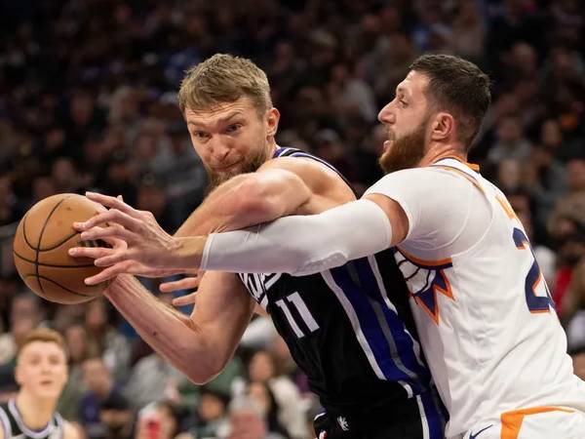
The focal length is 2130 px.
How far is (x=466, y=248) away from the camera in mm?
7078

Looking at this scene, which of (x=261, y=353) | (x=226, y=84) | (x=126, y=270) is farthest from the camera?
(x=261, y=353)

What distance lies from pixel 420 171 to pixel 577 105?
15.2m

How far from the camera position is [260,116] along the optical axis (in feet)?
26.6

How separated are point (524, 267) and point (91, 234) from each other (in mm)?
1572

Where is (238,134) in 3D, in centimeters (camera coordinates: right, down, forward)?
(-20, -32, 792)

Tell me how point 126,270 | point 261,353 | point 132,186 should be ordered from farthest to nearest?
point 132,186 > point 261,353 > point 126,270

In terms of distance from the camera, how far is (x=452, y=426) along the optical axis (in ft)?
23.8

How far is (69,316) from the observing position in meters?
20.9

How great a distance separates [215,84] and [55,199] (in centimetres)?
94

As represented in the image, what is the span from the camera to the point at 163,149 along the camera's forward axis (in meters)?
25.1

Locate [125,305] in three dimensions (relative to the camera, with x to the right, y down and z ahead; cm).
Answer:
(-62, 32, 793)

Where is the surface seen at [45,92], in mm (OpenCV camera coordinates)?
(-3524, -1814, 30375)

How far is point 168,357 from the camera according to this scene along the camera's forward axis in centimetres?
827

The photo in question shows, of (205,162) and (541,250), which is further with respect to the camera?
(541,250)

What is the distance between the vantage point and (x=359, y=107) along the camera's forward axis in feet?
80.9

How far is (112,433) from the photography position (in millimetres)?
18312

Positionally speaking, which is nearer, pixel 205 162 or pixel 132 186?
pixel 205 162

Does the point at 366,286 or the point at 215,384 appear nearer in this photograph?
the point at 366,286

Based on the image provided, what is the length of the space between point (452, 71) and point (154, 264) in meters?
1.65

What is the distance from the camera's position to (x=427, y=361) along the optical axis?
757 centimetres

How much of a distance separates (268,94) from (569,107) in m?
14.0

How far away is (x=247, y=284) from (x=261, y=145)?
561mm
